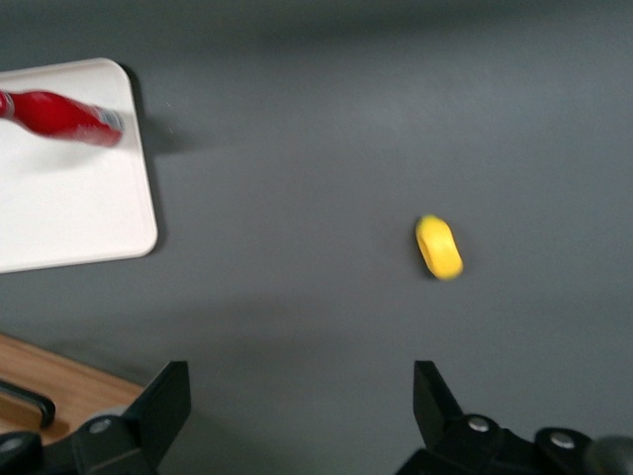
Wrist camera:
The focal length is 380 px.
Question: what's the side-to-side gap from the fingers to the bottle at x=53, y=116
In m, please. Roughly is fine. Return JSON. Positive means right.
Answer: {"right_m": -0.28}

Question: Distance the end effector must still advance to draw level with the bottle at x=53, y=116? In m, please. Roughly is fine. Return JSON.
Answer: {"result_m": 0.27}

